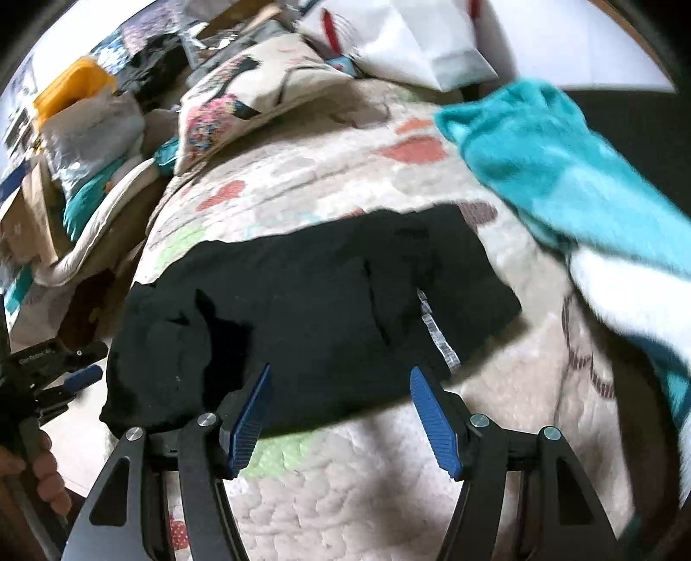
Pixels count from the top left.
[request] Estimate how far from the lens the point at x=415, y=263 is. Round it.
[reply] 0.19 metres, roughly.
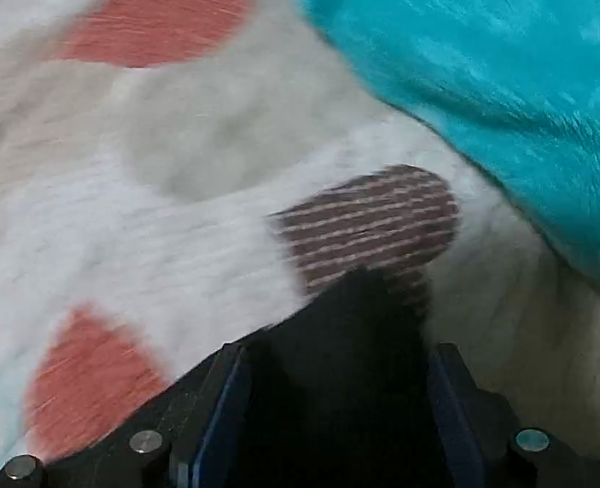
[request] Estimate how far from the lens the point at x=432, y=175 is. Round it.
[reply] 0.18 metres, roughly.
